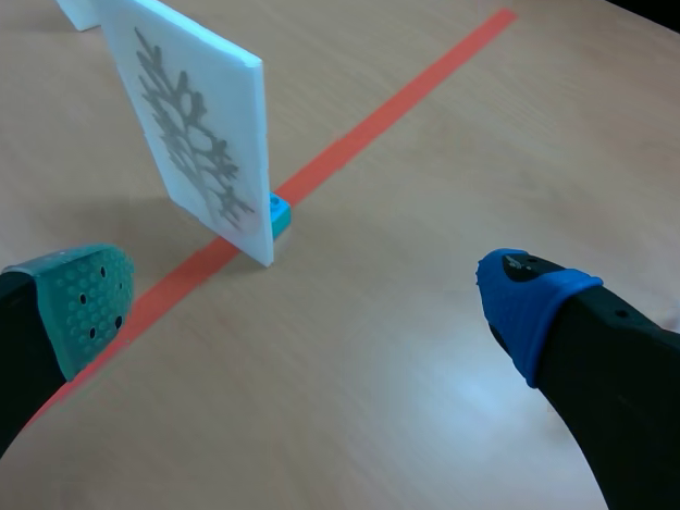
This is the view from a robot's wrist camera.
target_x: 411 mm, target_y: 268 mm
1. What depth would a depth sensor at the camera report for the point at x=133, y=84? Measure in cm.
Around 21.4 cm.
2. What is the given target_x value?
The target_x value is 411 mm.
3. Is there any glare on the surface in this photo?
Yes, a bright bluish-white reflection shows on the lower right part of the surface.
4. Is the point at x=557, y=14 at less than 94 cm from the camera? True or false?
True.
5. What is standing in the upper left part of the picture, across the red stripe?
It is a thin white panel with a grey branching, coral-like pattern on it.
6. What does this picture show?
Two black gripper fingers with coloured rubber tips, one teal and one blue, reach over a light wooden surface with a red stripe and an upright white panel bearing a grey branching design.
